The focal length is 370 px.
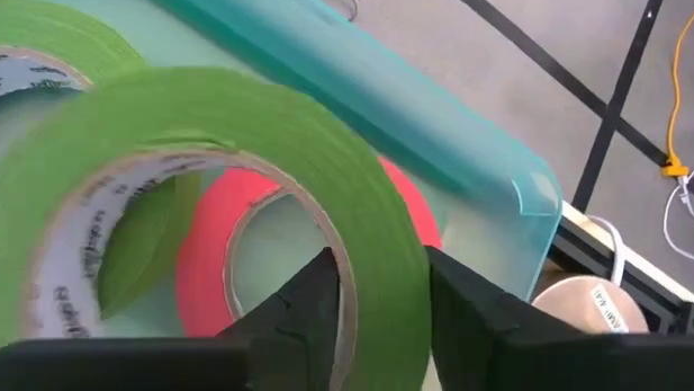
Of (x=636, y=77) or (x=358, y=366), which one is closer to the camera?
(x=358, y=366)

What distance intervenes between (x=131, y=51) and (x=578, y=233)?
0.816 feet

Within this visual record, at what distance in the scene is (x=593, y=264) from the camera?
21.8cm

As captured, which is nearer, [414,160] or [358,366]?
[358,366]

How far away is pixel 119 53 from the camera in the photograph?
0.14 metres

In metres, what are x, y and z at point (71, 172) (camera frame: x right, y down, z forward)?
(-0.071, -0.006, 0.093)

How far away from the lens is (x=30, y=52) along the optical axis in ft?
0.42

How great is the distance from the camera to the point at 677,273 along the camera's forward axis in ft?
4.75

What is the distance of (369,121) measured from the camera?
0.586 feet

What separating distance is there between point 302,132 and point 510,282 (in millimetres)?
117

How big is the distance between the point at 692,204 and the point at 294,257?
1.98m

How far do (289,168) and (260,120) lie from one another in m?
0.01

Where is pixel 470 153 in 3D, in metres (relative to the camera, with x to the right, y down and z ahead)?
(0.054, -0.018, 0.160)

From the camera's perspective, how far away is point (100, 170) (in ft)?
0.31

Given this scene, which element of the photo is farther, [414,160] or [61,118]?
[414,160]

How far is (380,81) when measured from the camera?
152mm

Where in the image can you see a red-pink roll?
(204, 265)

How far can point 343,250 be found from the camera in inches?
3.63

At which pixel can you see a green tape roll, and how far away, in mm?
[326,163], 93 mm
